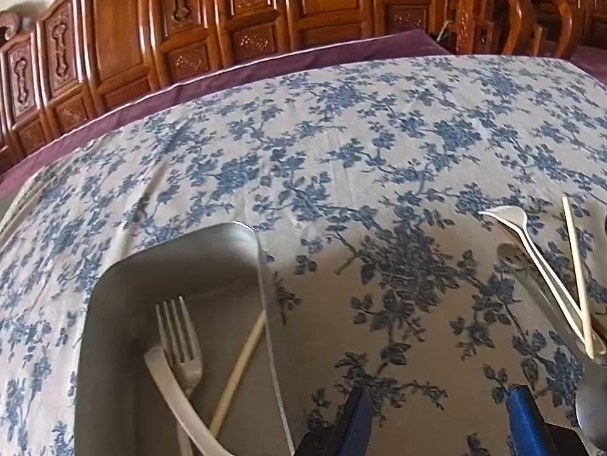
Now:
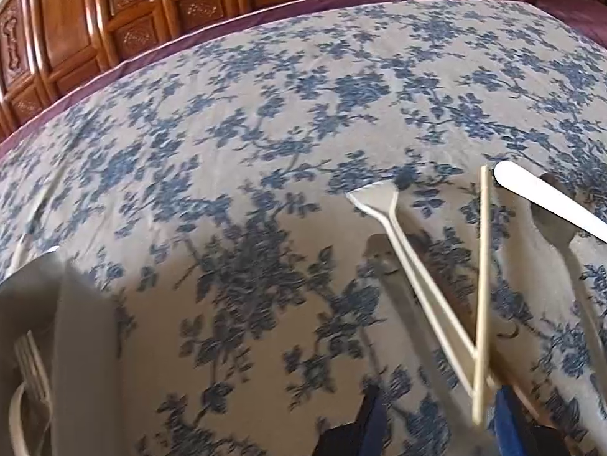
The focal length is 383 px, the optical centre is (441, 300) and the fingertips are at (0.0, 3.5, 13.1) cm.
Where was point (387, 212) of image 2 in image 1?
[521, 227]
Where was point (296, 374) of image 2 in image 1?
[463, 336]
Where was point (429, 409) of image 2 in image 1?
[559, 358]
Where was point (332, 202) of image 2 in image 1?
[462, 219]
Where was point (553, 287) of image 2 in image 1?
out of view
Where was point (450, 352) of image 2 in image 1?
[569, 320]
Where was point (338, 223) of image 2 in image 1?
[471, 234]
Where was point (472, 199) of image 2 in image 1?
[562, 223]
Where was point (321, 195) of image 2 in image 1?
[453, 213]
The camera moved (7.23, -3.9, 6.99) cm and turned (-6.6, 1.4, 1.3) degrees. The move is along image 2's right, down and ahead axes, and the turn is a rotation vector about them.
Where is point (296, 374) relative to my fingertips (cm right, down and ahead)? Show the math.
Match in image 1: (463, 336)
Lens distortion: small
Without the rotation = (463, 336) rotated by (6.6, -1.4, -1.3) degrees = (454, 291)
Shift in x = 454 − 296 = 158 px
Pixels from centre = 454 − 441 = 13 px
Depth = (focal length × move right − pixels from centre × move ahead) ÷ shift = (383 × 7.23 − 13 × 6.99) ÷ 158 = (2769.09 − 90.87) ÷ 158 = 2678.22 ÷ 158 = 17.0 cm
Right of the camera ≈ -6.8 cm
Down from the camera ≈ 3.5 cm
From the fingertips = (right, down, depth) − fingertips = (-6.8, 3.5, 17.0) − (0.0, 3.5, 13.1) = (-6.8, 0.0, 3.9) cm
Is that point where the fingertips would close? no
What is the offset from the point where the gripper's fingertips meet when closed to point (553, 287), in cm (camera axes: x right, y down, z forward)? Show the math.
Match in image 1: out of view, so can't triangulate
Depth ≈ 19.6 cm
Right of the camera ≈ 5.9 cm
Down from the camera ≈ -0.7 cm
From the fingertips = (right, down, depth) − fingertips = (5.9, -0.7, 19.6) − (0.0, 3.5, 13.1) = (5.9, -4.2, 6.5) cm
Is that point where the fingertips would close? no
